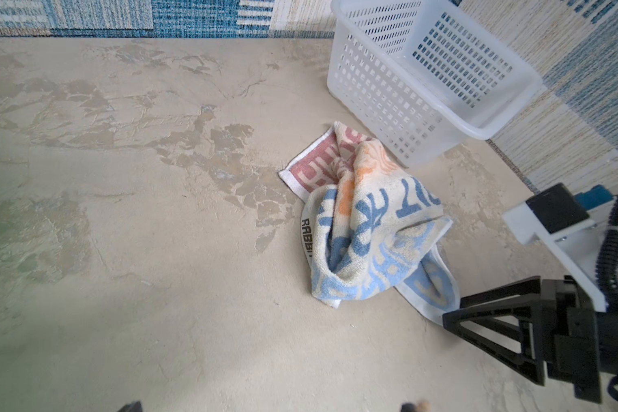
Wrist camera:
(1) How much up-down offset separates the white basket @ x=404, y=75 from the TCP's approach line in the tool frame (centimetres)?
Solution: Up: 10.2cm.
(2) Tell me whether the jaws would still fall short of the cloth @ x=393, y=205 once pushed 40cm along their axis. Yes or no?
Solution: No.
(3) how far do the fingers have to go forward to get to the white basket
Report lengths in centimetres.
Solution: Around 30.7cm.
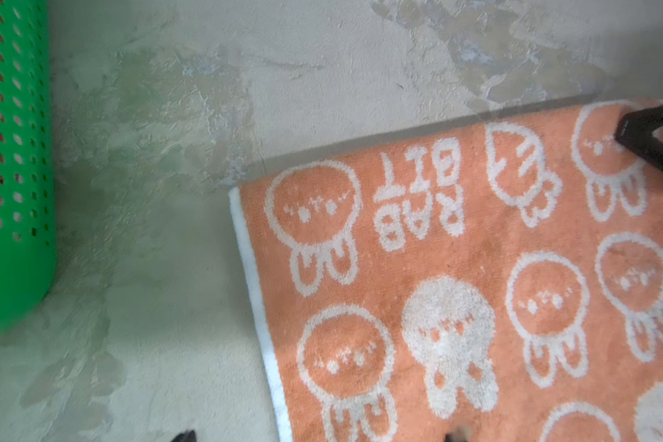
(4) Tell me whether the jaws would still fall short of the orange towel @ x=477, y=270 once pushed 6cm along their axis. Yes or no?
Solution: Yes.
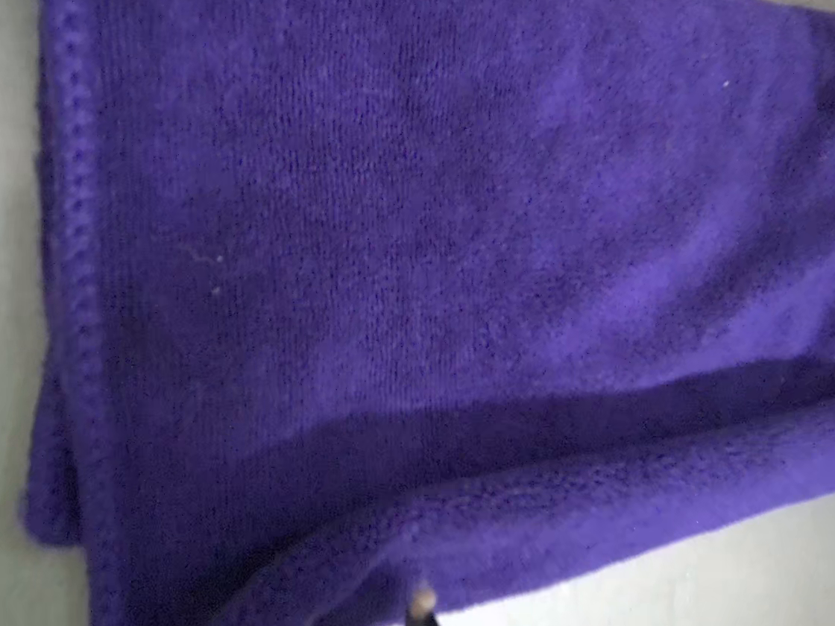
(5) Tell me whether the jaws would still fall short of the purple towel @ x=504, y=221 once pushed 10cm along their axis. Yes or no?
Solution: No.
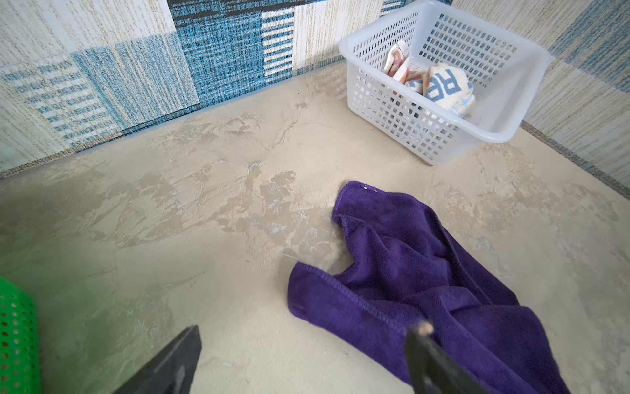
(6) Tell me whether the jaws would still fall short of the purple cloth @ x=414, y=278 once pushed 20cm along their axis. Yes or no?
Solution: No.
